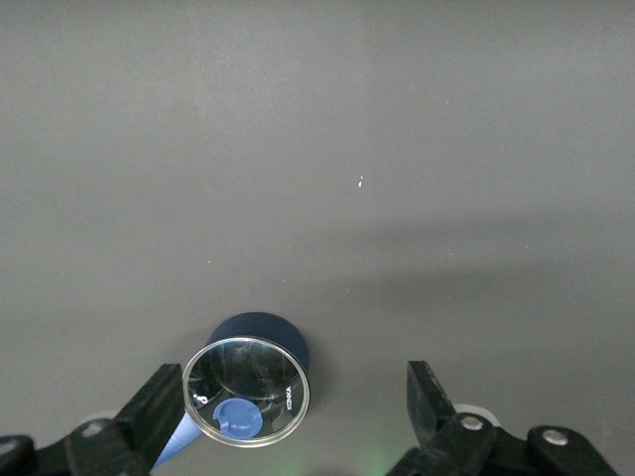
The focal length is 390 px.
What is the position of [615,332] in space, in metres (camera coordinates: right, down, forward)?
(0.443, 0.136, 0.572)

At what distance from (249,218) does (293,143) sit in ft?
0.389

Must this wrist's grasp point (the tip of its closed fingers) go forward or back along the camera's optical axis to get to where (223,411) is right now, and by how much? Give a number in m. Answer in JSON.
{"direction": "forward", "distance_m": 0.301}

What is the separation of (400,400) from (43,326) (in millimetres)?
564

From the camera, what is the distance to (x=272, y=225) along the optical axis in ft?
1.752

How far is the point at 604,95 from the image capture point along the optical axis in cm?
48.2

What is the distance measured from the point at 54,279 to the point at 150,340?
165mm

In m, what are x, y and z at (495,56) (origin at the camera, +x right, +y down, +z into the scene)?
(0.216, -0.230, 0.471)

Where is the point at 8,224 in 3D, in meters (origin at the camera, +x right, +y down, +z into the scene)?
(-0.441, -0.025, 0.538)

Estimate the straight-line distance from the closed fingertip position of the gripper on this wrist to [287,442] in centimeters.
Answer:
54.5

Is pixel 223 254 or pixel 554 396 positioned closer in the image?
pixel 223 254

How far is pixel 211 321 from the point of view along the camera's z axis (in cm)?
57.6

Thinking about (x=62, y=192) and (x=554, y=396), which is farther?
(x=554, y=396)

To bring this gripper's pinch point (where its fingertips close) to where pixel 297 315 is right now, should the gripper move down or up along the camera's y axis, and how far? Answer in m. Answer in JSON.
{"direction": "down", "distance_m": 0.047}

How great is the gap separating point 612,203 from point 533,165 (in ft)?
0.416

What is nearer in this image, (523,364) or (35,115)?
(35,115)

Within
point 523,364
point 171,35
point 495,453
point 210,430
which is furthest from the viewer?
point 523,364

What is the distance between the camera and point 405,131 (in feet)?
1.631

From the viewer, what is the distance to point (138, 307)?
571mm

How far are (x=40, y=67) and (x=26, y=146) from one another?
10.3 centimetres

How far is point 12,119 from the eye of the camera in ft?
1.640

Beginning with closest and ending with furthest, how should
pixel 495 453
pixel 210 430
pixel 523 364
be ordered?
1. pixel 495 453
2. pixel 210 430
3. pixel 523 364

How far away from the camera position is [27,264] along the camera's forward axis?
1.817ft

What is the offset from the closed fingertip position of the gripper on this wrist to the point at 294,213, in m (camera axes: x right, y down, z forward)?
(-0.026, -0.101, 0.365)

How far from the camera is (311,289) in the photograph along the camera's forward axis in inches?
22.03

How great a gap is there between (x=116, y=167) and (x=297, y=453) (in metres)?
0.528

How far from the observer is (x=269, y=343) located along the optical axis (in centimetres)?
48.9
